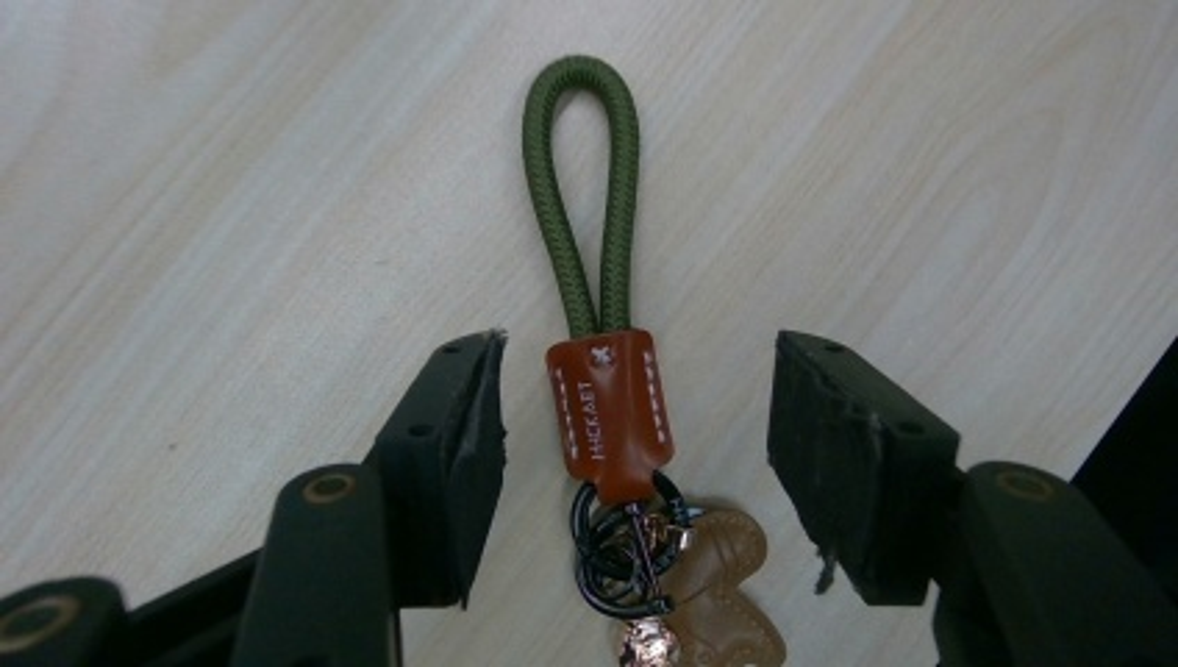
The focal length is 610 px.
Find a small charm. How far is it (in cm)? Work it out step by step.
Location: (648, 637)
Endpoints: (623, 641), (676, 641)
Span in pixels = 676 − 623 = 53 px
Physical span ≈ 1.2 cm
Distance = focal length × physical span ÷ span in pixels = 610 × 1.2 ÷ 53 = 13.8 cm
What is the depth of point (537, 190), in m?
0.141
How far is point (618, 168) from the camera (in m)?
0.142
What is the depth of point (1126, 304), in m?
0.156
